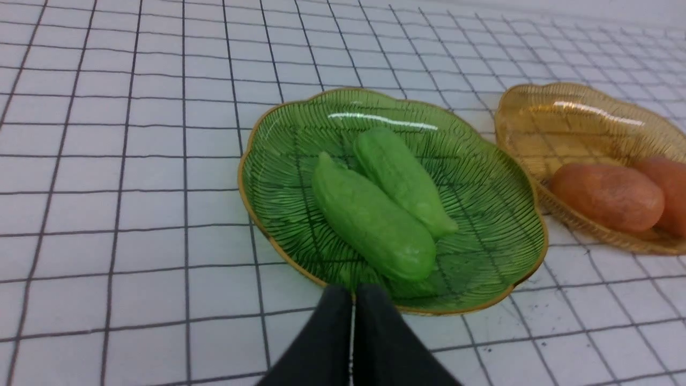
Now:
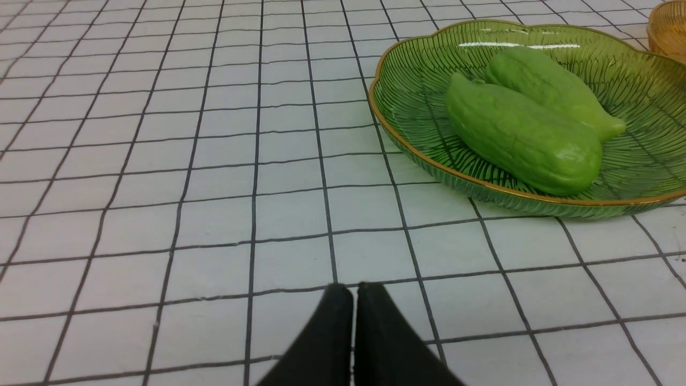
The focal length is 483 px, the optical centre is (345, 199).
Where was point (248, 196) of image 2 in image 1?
[105, 275]
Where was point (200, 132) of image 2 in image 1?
[56, 186]
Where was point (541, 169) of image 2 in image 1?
[385, 265]
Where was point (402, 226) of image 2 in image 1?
[259, 312]
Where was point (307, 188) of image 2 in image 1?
[168, 267]
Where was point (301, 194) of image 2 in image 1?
[161, 275]
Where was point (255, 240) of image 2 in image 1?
[109, 328]
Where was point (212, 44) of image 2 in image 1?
[77, 65]
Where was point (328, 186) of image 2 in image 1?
[190, 266]
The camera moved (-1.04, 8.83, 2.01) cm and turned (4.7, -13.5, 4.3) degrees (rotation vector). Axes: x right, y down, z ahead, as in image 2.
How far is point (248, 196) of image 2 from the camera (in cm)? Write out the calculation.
In image 1: (105, 275)
Lens distortion: small
Without the rotation = (105, 275) rotated by (-4.7, 13.5, -4.3) degrees = (239, 321)
Disparity in y = 321 - 196 = 125 px
Pixels from centre = 321 - 199 = 122 px
Depth = (focal length * move down - pixels from centre * move ahead) / disparity = (483 * 8.83 - 122 * 2.01) / 125 = (4264.89 - 245.22) / 125 = 4019.67 / 125 = 32.2 cm
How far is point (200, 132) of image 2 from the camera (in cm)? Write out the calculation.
In image 1: (56, 186)
Lens distortion: small
Without the rotation = (56, 186) rotated by (-4.7, 13.5, -4.3) degrees = (194, 241)
Disparity in y = 241 - 132 = 109 px
Pixels from centre = 241 - 199 = 42 px
Depth = (focal length * move down - pixels from centre * move ahead) / disparity = (483 * 8.83 - 42 * 2.01) / 109 = (4264.89 - 84.42) / 109 = 4180.47 / 109 = 38.4 cm
